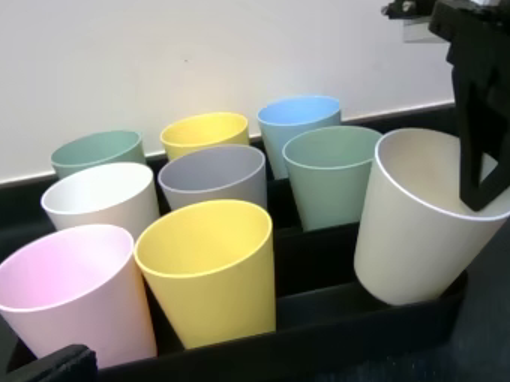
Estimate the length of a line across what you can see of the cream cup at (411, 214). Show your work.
Physical span ≈ 6.9 cm
Opposite edges: (369, 180), (471, 261)
Apparent span = √((471 - 369)² + (261 - 180)²) = 130 px
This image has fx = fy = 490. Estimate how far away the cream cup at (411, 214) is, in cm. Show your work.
Depth = focal length · physical span / apparent span = 490 · 6.9 / 130 = 26.0 cm
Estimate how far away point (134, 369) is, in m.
0.267
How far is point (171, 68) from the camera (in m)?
0.479
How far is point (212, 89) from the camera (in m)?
0.496
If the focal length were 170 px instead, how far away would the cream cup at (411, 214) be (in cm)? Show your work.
Depth = focal length · physical span / apparent span = 170 · 6.9 / 130 = 9.0 cm
